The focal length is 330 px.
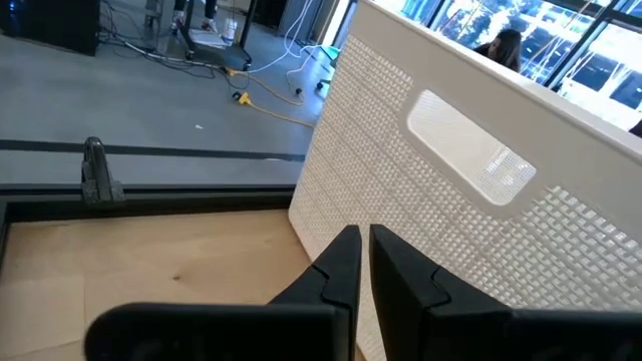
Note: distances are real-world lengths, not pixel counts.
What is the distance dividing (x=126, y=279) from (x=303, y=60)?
3.668m

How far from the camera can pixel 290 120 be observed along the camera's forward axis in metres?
2.406

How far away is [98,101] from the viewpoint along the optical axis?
5.447 feet

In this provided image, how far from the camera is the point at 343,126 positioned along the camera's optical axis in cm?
24.9

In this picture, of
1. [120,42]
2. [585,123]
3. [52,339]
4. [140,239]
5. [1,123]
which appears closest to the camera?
[585,123]

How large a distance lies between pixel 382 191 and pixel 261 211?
0.156 meters

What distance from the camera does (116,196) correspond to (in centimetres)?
23.7

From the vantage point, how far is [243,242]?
0.290 metres

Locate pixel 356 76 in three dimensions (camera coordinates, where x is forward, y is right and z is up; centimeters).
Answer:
(23.4, 2.3, 7.7)

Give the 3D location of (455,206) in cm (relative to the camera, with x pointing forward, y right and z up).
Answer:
(17.3, 7.0, -1.2)

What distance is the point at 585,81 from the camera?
8.927 feet

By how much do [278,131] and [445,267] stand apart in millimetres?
2086

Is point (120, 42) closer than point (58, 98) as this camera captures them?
No

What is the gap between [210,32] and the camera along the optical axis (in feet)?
8.740

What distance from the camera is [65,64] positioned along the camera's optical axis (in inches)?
70.43

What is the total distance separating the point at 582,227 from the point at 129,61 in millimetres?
2541

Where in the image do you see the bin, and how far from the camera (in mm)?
(482,201), 160 mm

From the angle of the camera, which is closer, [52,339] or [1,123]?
[52,339]
